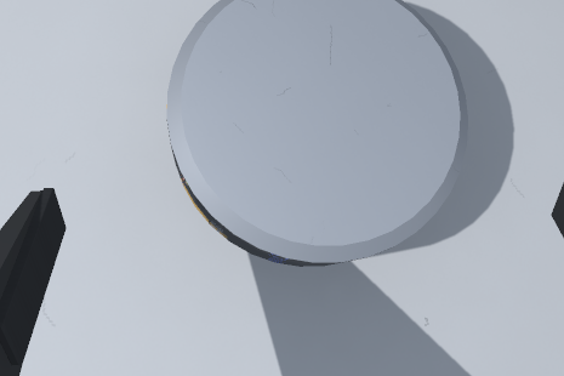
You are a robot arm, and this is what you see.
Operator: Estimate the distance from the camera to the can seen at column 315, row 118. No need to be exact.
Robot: about 16 cm
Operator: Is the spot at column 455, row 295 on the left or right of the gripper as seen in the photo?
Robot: right
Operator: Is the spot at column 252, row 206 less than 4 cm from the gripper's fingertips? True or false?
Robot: true
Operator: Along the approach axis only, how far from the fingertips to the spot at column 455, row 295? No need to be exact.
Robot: about 2 cm
